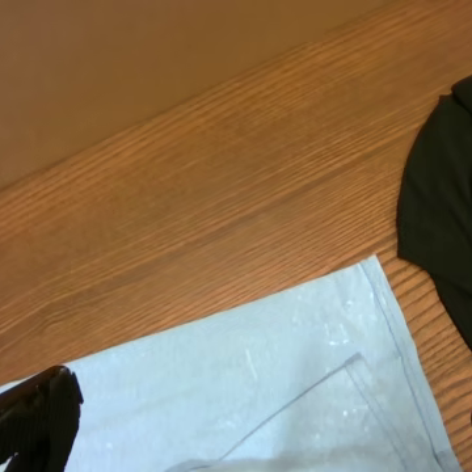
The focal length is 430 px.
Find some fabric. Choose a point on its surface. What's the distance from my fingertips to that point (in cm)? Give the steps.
Where the fingertips would meet: at (275, 390), depth ≈ 9.5 cm
Fabric: at (278, 386), depth ≈ 33.6 cm
Forward = object depth − fingertip depth = 33.6 − 9.5 = 24.1 cm
Right of the fingertips ≈ 0.2 cm
Down from the fingertips ≈ 8.5 cm
Total distance = √(forward² + right² + down²) = √(24.1² + 0.2² + 8.5²) = 25.6 cm
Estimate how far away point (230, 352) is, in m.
0.351
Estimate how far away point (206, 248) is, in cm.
39.5
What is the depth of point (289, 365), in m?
0.342
